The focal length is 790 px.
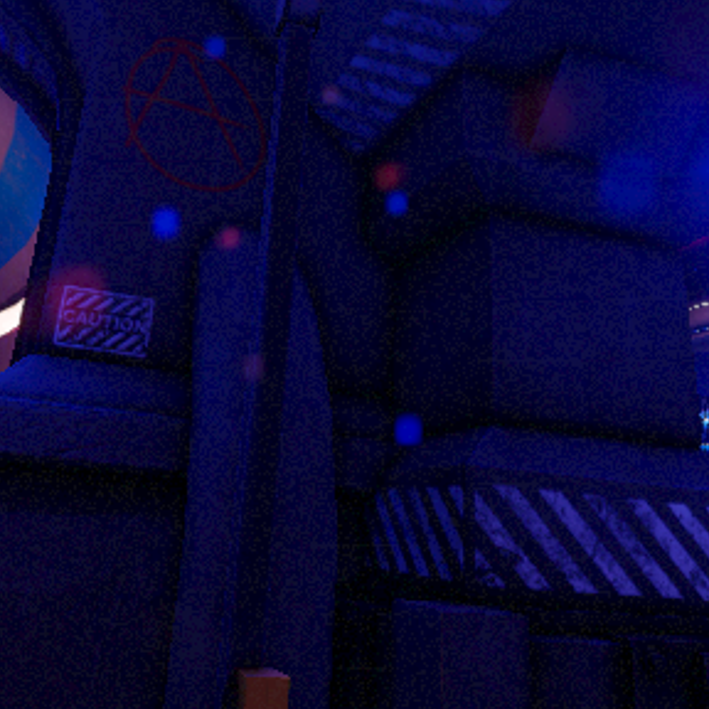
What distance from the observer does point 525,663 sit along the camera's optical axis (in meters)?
5.51

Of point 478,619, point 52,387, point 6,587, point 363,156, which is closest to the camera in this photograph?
point 478,619

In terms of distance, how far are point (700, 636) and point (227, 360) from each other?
422 centimetres

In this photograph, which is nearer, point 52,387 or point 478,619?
point 478,619

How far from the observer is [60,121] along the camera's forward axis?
34.0ft

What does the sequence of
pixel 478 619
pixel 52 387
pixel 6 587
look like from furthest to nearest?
pixel 52 387 → pixel 6 587 → pixel 478 619

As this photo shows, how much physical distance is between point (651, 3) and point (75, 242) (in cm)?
570

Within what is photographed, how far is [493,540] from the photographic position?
6297mm

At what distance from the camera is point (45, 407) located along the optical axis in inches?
265

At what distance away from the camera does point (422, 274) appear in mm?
8302

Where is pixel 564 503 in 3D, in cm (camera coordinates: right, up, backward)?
(161, -108, -659)

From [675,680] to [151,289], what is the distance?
17.8 ft

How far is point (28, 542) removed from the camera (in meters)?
6.78

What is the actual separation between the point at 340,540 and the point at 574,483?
91.5 inches

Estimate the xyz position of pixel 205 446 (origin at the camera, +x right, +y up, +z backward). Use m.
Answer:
(-1.23, -0.69, -6.56)

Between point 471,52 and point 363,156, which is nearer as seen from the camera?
point 471,52

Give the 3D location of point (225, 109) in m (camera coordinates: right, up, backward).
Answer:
(-1.48, 2.82, -8.57)

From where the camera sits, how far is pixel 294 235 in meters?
4.68

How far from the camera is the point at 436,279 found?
7980 mm

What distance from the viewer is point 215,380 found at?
6831 mm

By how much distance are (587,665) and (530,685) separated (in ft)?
1.88

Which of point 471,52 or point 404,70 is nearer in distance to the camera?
point 471,52

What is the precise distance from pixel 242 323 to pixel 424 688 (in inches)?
128
